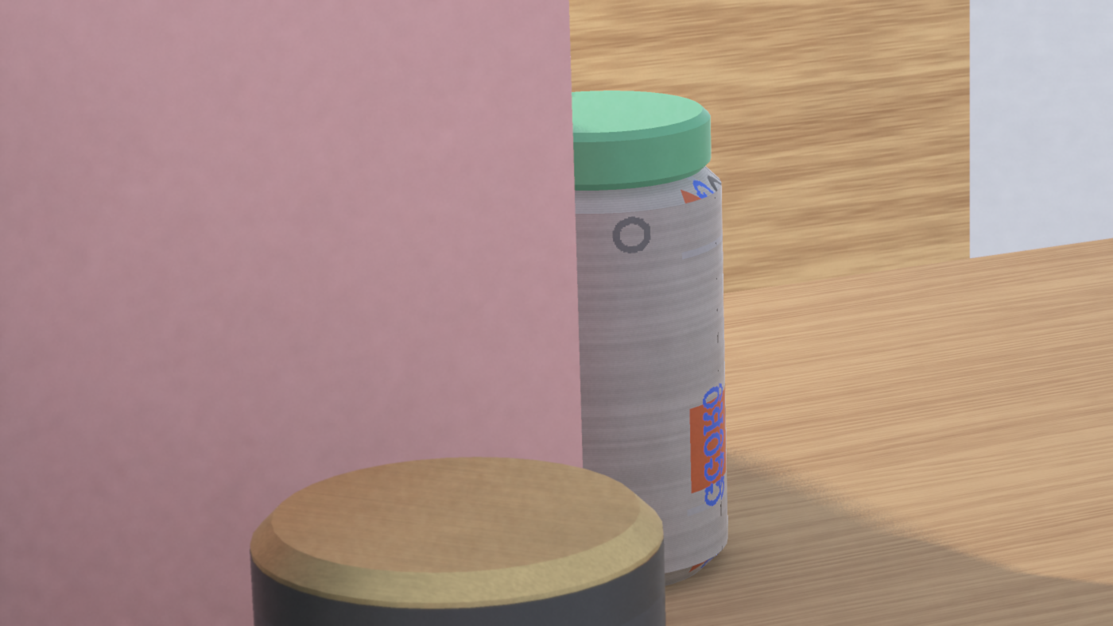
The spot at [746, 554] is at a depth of 91.7 cm.
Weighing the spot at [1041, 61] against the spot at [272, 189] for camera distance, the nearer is the spot at [272, 189].
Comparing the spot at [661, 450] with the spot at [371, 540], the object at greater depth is the spot at [661, 450].
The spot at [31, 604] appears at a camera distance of 67.1 cm.
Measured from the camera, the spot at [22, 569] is 66.9 cm away.
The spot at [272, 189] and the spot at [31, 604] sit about 9.5 cm from each other.
